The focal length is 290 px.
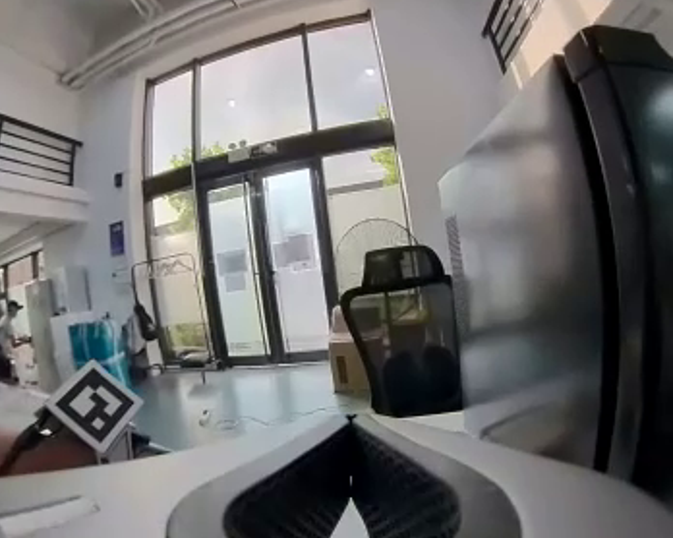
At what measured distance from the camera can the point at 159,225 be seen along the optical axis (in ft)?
12.07

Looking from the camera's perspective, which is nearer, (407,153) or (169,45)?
(407,153)

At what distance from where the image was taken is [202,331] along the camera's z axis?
3.55 metres

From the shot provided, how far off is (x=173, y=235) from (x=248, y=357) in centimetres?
189.8

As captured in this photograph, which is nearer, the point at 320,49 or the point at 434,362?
the point at 434,362

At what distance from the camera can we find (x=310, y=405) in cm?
230.3

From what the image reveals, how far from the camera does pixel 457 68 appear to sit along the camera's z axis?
2.75 metres

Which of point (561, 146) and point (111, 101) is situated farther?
point (111, 101)

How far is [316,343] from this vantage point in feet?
11.16

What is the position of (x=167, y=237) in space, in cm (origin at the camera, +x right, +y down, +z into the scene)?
(-228.5, -43.4, 365.7)

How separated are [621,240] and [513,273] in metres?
0.14

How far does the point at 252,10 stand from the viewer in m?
3.07

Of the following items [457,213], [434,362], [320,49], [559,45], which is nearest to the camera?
[457,213]

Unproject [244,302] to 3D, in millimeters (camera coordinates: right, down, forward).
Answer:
(-1143, 418, 3542)

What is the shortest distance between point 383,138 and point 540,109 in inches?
129.21

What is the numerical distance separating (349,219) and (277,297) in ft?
4.11

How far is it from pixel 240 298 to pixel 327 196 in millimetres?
1646

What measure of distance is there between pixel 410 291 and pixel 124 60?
16.743ft

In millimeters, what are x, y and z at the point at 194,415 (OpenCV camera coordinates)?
(-1247, 1263, 2258)

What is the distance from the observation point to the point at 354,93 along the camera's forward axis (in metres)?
3.23

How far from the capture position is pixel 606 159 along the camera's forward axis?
0.13 meters

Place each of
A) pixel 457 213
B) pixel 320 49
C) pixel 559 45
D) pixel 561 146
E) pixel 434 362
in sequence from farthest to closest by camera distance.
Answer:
pixel 320 49 → pixel 559 45 → pixel 434 362 → pixel 457 213 → pixel 561 146

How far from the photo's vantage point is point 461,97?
275.7 cm
